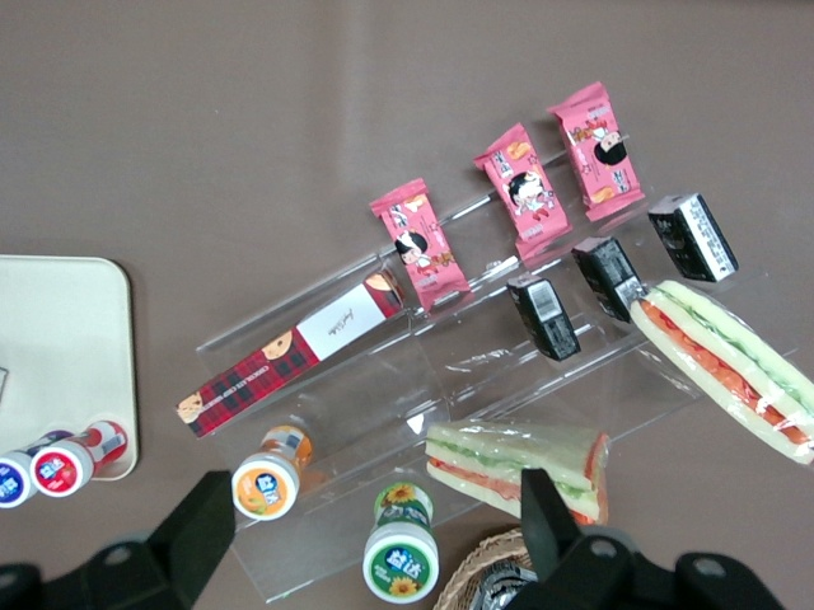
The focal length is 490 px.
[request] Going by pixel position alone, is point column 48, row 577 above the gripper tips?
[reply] No.
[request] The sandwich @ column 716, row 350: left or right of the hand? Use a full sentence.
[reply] Aligning the TCP with the sandwich @ column 716, row 350 requires a shift to the right.
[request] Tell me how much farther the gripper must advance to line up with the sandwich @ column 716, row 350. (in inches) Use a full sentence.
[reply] Projected onto the approach axis, the distance from the fingertips to the sandwich @ column 716, row 350 comes to 7.7 in.
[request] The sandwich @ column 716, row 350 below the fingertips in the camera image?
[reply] No.
